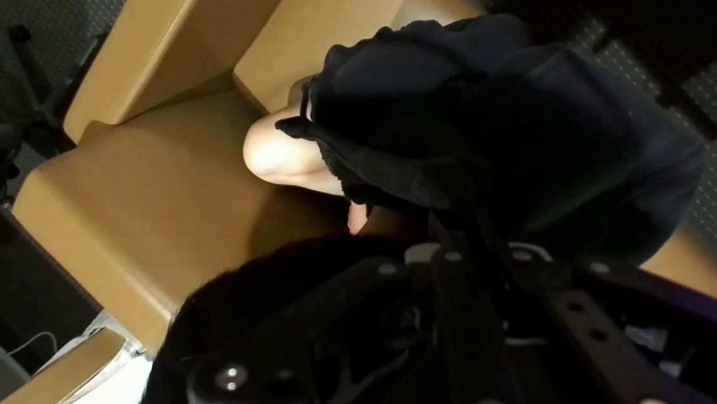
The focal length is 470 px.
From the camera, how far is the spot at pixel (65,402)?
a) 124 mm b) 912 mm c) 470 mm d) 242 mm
b
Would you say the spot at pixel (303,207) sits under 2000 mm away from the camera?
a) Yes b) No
a
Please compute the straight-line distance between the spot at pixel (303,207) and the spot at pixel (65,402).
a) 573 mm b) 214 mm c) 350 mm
a
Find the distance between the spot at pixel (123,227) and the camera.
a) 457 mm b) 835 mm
b
